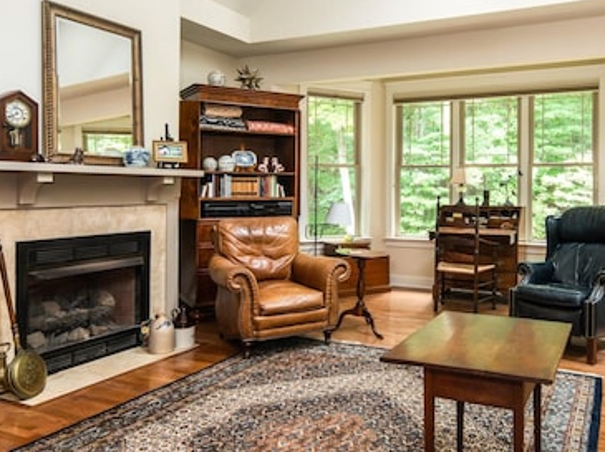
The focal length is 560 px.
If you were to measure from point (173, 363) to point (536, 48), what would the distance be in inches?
147

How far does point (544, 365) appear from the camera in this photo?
1.92 m

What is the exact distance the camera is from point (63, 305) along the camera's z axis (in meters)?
4.06

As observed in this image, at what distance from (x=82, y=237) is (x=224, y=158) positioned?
156 cm

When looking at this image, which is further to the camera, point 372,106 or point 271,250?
point 372,106

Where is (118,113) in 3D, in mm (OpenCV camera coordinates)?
(-1278, -808, 4105)

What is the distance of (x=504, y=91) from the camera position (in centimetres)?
587

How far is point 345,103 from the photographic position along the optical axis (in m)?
6.48

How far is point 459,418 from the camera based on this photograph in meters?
2.39

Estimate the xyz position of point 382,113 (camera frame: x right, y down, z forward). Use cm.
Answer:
(96, -135, 657)

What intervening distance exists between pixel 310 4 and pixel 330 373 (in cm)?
331

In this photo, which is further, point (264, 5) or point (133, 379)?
point (264, 5)

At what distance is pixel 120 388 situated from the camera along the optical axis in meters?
3.50

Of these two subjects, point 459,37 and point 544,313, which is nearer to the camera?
point 544,313

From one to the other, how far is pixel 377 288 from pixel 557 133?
8.49 feet

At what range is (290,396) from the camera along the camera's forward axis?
3.21 metres

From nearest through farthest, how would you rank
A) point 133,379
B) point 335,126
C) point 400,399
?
point 400,399 → point 133,379 → point 335,126

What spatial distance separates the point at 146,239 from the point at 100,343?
79 cm

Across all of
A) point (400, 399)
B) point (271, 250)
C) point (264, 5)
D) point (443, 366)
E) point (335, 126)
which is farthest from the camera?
point (335, 126)

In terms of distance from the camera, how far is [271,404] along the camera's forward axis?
3108mm

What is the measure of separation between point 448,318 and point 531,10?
110 inches

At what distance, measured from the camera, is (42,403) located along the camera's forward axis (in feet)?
10.9

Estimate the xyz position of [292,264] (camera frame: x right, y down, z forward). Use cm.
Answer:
(-6, 29, 455)
